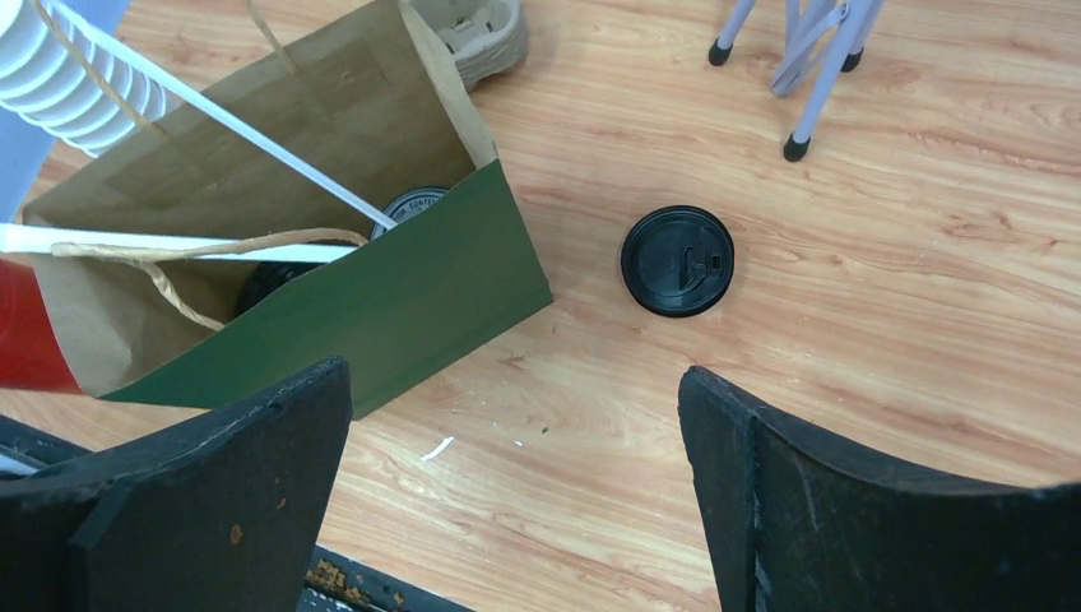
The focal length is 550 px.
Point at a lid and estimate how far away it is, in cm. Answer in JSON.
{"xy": [677, 260], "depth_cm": 46.4}
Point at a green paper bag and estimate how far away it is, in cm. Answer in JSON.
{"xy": [370, 111], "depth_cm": 32.6}
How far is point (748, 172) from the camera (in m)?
0.50
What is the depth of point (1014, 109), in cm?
48.3
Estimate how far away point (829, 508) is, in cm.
7.1
